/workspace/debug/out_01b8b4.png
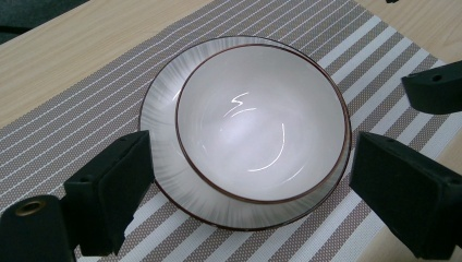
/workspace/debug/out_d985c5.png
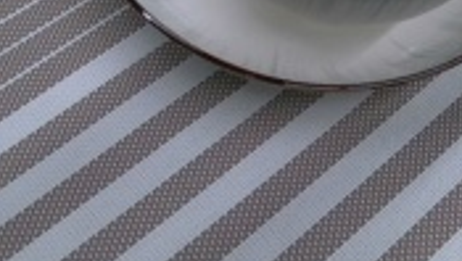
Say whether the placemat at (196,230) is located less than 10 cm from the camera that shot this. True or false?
False.
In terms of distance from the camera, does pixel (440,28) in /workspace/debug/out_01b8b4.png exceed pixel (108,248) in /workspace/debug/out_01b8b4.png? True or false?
True.
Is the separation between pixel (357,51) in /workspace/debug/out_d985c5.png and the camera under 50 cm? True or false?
True.
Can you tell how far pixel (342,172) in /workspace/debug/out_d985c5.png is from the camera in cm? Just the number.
21.4
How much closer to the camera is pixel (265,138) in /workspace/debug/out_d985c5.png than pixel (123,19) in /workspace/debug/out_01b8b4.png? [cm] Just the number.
7.3
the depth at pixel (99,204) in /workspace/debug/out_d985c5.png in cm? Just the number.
20.2
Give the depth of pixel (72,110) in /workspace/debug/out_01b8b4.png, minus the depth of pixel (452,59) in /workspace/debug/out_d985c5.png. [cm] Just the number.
4.1
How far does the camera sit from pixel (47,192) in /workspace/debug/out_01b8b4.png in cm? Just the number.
20.7
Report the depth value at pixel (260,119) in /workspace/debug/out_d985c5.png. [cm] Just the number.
21.9
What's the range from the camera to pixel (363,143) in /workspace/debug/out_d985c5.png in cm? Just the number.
21.9
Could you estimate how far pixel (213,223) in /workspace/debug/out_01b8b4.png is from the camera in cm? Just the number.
17.0
